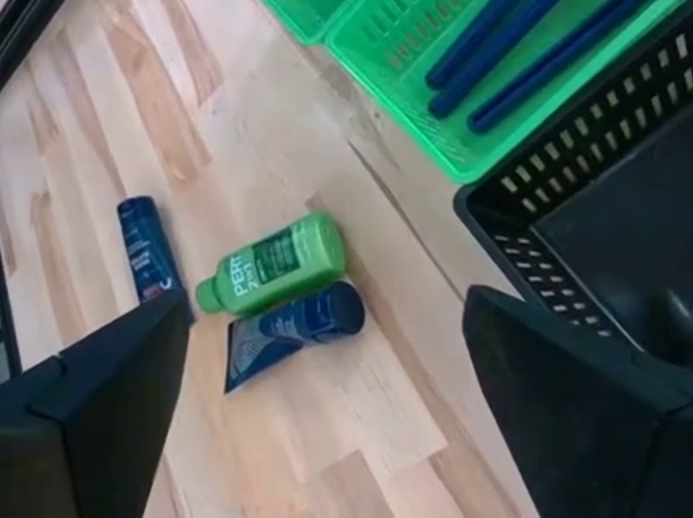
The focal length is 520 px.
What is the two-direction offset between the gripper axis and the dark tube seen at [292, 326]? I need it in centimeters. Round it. 1 centimeter left / 9 centimeters down
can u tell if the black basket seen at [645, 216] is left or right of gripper Right
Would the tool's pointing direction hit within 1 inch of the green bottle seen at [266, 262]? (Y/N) N
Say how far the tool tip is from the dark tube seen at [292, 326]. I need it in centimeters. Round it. 16 centimeters
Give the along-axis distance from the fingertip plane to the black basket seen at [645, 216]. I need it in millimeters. 107 millimeters
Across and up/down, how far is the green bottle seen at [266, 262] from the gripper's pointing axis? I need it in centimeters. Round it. 2 centimeters left / 7 centimeters down
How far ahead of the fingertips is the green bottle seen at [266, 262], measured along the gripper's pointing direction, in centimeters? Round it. 18 centimeters
